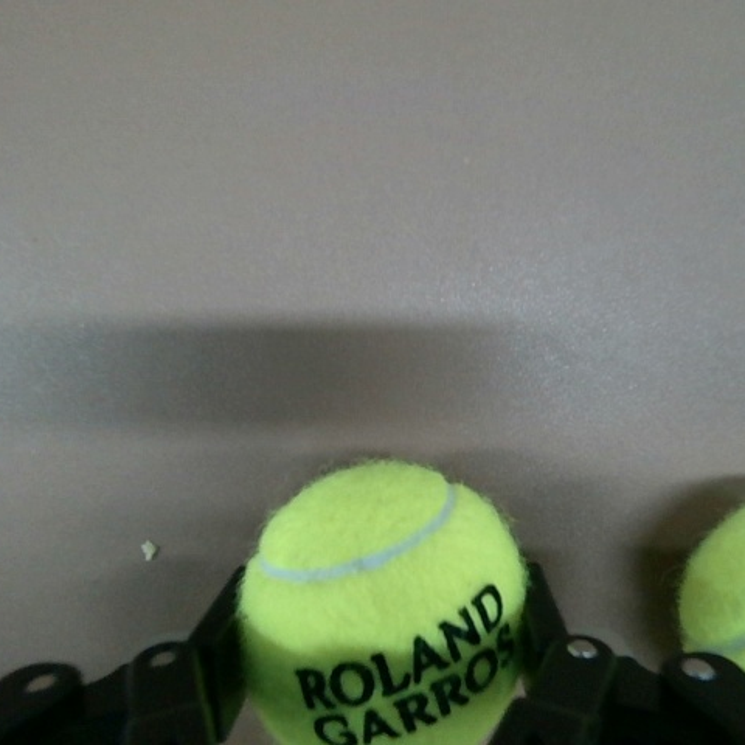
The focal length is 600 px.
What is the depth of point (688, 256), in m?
0.168
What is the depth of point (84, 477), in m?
0.168
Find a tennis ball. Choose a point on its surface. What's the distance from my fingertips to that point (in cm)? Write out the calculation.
Where the fingertips would meet: at (389, 593), depth: about 16.4 cm
Tennis ball: at (382, 593), depth: about 11.6 cm
Forward = object depth - fingertip depth = 11.6 - 16.4 = -4.8 cm
Right of the fingertips: about 0.2 cm
Down from the fingertips: about -1.8 cm
Total distance = sqrt(forward^2 + right^2 + down^2) = sqrt((-4.8)^2 + 0.2^2 + (-1.8)^2) = 5.1 cm
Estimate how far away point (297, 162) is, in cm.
16.7
